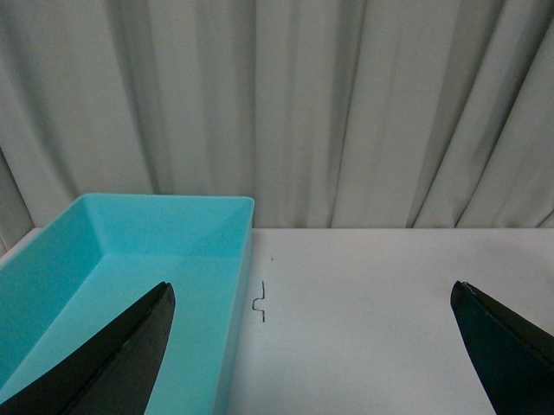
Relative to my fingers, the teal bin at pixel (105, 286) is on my left.
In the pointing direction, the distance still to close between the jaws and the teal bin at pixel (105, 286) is 276 millimeters.
